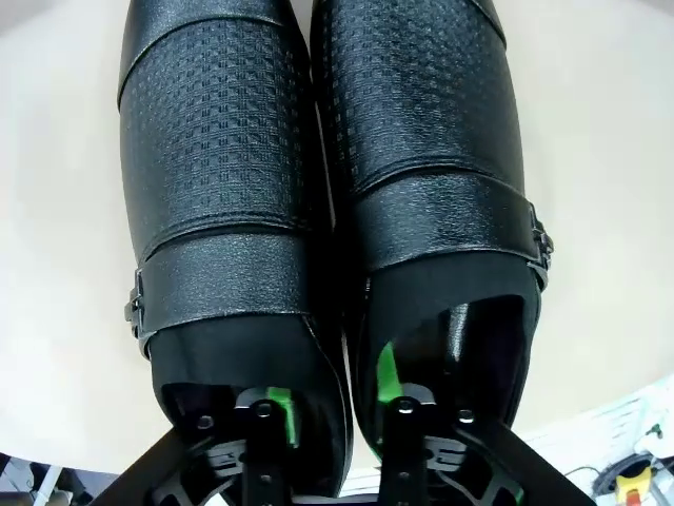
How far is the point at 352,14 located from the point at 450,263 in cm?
9.1

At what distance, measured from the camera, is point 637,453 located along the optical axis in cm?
49.5

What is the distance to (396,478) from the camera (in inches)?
3.19

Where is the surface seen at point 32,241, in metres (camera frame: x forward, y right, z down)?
(0.175, -0.181, -0.010)

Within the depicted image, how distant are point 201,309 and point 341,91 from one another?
8.1cm

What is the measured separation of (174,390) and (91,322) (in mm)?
131

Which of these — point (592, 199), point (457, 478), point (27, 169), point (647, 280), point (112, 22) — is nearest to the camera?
point (457, 478)

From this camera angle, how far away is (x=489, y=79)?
11.7cm

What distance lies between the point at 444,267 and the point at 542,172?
13.2cm

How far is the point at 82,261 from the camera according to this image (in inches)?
7.22

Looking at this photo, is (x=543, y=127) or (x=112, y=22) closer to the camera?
(x=112, y=22)

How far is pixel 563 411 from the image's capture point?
262 mm

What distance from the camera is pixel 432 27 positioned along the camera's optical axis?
0.11 m

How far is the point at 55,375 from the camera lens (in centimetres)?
21.0

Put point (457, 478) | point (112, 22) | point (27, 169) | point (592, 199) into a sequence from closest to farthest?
1. point (457, 478)
2. point (112, 22)
3. point (27, 169)
4. point (592, 199)

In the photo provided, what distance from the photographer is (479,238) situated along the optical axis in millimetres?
101

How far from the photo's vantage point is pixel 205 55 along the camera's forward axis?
0.11 m

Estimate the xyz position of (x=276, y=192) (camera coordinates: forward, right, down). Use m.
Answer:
(0.108, -0.017, -0.019)

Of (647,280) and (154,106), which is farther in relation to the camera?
(647,280)

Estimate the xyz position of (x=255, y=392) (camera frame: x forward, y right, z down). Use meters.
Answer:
(0.105, -0.023, 0.039)

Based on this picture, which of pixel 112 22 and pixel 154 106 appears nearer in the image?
pixel 154 106

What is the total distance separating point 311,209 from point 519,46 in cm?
14.7

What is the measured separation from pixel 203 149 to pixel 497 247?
0.09 metres
